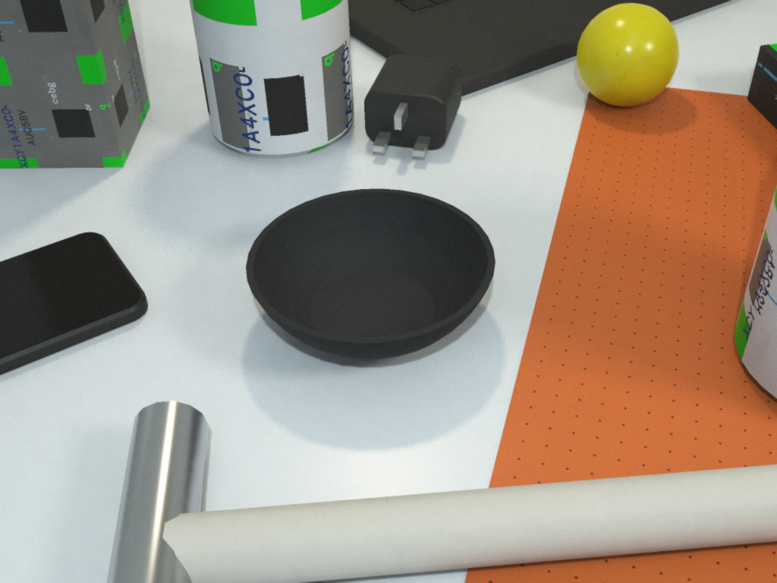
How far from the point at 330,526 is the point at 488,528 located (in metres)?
0.050

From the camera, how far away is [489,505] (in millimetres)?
295

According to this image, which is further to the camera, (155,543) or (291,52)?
(291,52)

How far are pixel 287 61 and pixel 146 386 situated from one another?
18.4 centimetres

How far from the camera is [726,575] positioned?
302mm

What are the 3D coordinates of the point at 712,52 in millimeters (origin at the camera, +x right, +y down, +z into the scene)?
(206, -152, 591)

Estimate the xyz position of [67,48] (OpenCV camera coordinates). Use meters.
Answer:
(-0.158, -0.120, 0.458)

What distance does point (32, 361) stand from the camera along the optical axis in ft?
1.264

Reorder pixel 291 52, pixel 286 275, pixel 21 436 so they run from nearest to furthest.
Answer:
pixel 21 436, pixel 286 275, pixel 291 52

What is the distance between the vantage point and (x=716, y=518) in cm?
29.4

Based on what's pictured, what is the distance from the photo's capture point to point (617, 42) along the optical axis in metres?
0.501

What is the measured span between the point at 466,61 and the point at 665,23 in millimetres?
119

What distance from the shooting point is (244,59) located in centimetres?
46.4

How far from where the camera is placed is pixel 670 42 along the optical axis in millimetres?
505

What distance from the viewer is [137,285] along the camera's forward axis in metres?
0.413

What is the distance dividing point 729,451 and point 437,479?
0.356 ft

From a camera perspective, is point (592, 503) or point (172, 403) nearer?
point (592, 503)
